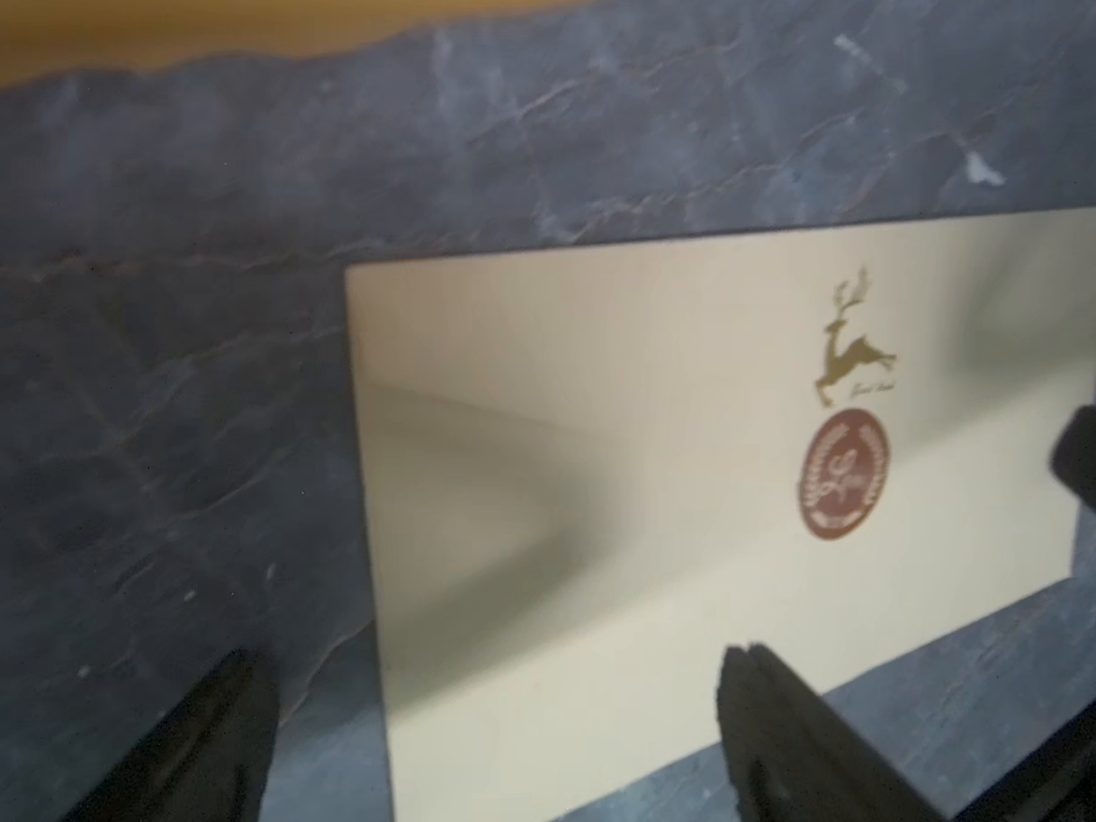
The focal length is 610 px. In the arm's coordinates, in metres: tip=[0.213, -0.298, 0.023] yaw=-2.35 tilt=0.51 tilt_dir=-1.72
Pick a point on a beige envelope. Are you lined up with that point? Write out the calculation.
Beige envelope: at (629, 502)
Spot straight below the gripper: (458, 613)
Error right in the image ≈ 0.036 m
Error up in the image ≈ 0.013 m
Image right, in the arm's axes = (cos(yaw), sin(yaw)) = (cos(-2.35), sin(-2.35)) = (-0.703, -0.711)
Image up, in the arm's axes = (-sin(yaw), cos(yaw)) = (0.711, -0.703)
Move = error right × image right + error up × image up = 0.036 × (-0.703, -0.711) + 0.013 × (0.711, -0.703) = (-0.016, -0.035) m
Target = tip + move = (0.213, -0.298) + (-0.016, -0.035) = (0.197, -0.333) m
Length of the move = √((-0.016)² + (-0.035)²) = 0.038 m
Lined up (within 0.02 m)? 0.038 ≥ 0.02, so no
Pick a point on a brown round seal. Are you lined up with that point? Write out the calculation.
Brown round seal: at (845, 469)
Spot straight below the gripper: (458, 613)
Error right in the image ≈ 0.098 m
Error up in the image ≈ 0.010 m
Image right, in the arm's axes = (cos(yaw), sin(yaw)) = (cos(-2.35), sin(-2.35)) = (-0.703, -0.711)
Image up, in the arm's axes = (-sin(yaw), cos(yaw)) = (0.711, -0.703)
Move = error right × image right + error up × image up = 0.098 × (-0.703, -0.711) + 0.010 × (0.711, -0.703) = (-0.062, -0.077) m
Target = tip + move = (0.213, -0.298) + (-0.062, -0.077) = (0.151, -0.375) m
Length of the move = √((-0.062)² + (-0.077)²) = 0.099 m
Lined up (within 0.02 m)? 0.099 ≥ 0.02, so no
